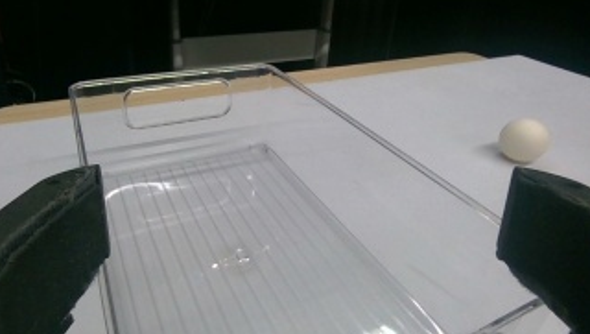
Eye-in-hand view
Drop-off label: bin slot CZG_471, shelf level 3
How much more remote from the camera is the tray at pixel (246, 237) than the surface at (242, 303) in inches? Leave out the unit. 1.8
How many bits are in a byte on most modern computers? Eight bits
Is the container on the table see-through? Yes, the container is clear and see-through.
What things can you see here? I can see a clear plastic bin, a small white ball-like object, a table with a white covering, and two dark gripper fingers.
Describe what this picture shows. A clear plastic bin sits between two dark gripper fingers on a white-covered table, with a small rounded white object off to the right.
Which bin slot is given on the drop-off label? CZG_471
